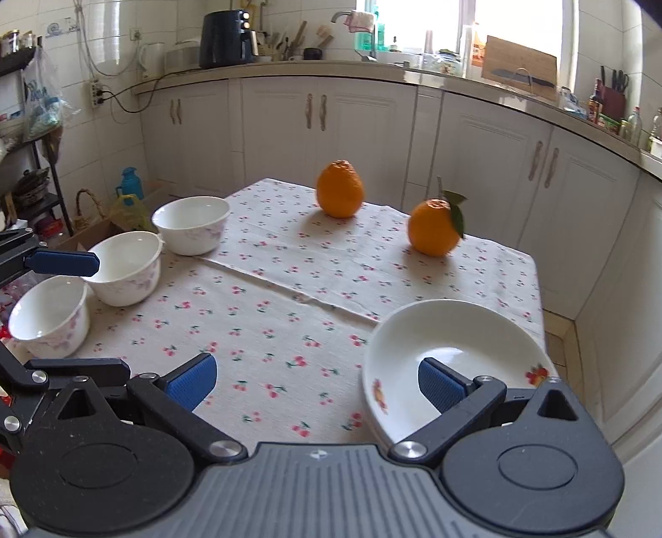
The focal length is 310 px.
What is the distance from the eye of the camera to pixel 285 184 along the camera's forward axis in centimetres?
63.3

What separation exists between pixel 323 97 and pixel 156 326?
105.2 cm

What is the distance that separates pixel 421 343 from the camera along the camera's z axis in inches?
11.31

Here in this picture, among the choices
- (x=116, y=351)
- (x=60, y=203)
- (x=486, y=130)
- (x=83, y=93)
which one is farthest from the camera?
(x=83, y=93)

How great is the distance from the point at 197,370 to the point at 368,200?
115.9cm

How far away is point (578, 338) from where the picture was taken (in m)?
0.92

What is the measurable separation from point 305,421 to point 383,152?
103.6cm

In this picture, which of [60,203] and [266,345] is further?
[60,203]

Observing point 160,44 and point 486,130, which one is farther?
point 160,44

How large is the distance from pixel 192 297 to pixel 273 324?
0.11 meters

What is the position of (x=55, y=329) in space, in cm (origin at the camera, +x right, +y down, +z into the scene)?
(-25.6, 5.3, 20.4)

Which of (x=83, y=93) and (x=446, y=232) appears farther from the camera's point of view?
(x=83, y=93)

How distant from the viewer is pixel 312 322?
1.057ft

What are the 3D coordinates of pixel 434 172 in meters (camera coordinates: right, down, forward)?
(0.366, -0.344, 1.034)

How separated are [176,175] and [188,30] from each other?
1.02 metres

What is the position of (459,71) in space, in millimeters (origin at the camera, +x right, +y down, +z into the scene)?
(581, -888, 1120)

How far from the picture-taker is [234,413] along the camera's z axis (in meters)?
0.23

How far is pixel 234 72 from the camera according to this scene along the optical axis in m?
1.11

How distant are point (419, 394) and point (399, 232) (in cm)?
30.2

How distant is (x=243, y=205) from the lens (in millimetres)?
541

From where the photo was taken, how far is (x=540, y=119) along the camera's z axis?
0.75m

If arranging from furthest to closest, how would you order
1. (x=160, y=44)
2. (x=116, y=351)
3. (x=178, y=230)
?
1. (x=160, y=44)
2. (x=178, y=230)
3. (x=116, y=351)

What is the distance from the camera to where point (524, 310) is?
364mm
